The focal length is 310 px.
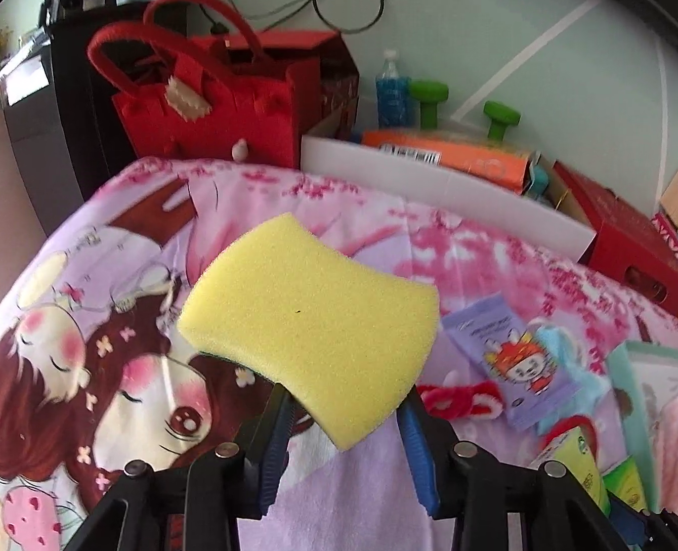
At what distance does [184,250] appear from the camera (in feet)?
0.792

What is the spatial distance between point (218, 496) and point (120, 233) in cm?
27.0

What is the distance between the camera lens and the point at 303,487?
13.2 cm

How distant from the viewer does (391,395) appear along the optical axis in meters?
0.102

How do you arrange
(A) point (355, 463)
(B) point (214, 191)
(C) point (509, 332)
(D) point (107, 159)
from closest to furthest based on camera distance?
(A) point (355, 463) → (C) point (509, 332) → (B) point (214, 191) → (D) point (107, 159)

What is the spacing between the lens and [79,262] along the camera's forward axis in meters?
0.199

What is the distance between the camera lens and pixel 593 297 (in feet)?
0.888

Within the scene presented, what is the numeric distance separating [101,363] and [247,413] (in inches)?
4.40

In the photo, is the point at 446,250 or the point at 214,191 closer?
the point at 446,250

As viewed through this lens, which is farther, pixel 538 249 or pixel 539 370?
pixel 538 249

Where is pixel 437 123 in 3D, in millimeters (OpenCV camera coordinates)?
(198, -319, 564)

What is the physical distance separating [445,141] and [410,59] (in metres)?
0.284

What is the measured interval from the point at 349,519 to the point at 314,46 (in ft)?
1.433

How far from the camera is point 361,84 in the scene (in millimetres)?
557

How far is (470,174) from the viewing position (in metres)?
0.345

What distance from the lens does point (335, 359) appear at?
10.7 cm

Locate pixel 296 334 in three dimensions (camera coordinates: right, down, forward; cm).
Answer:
(-1.6, 2.1, 11.1)

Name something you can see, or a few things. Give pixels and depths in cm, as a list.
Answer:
- yellow sponge (313, 318): 11.5 cm
